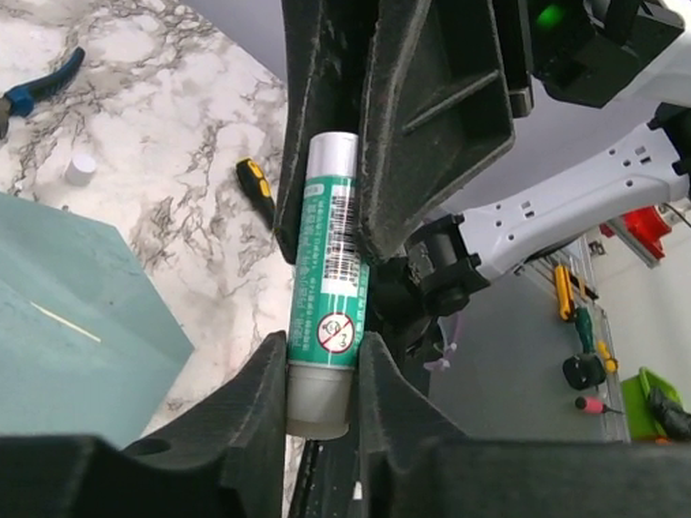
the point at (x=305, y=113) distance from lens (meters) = 0.15
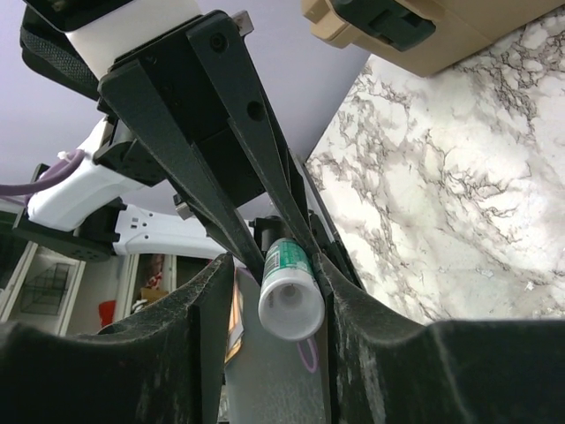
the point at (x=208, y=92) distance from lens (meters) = 0.16
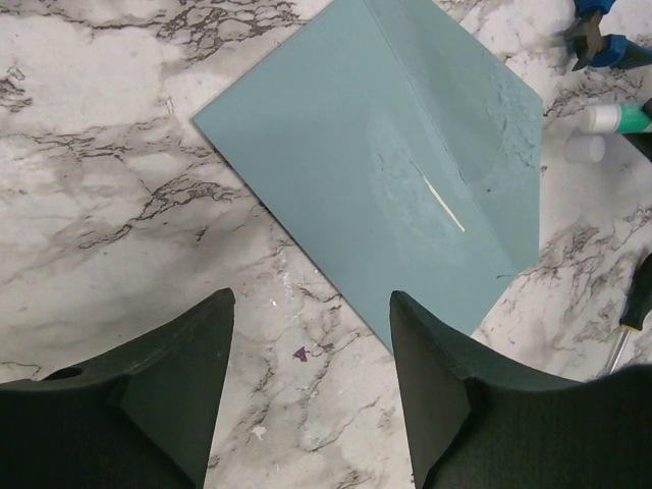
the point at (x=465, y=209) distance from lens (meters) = 0.26
